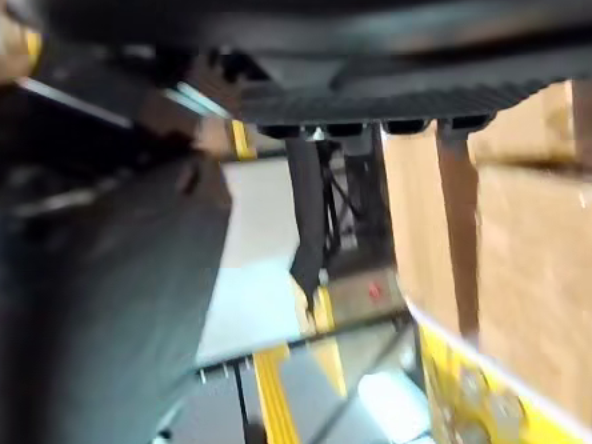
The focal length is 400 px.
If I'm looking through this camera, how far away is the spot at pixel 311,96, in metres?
It's 0.069 m away.
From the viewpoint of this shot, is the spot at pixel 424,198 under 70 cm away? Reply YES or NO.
YES
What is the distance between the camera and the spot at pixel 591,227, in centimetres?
28.1 cm or so.
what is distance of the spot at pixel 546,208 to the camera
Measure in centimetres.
The spot at pixel 546,208 sits about 31.7 cm away.
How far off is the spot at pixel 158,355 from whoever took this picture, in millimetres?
That's 64 mm.
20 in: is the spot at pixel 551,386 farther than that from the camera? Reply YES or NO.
NO
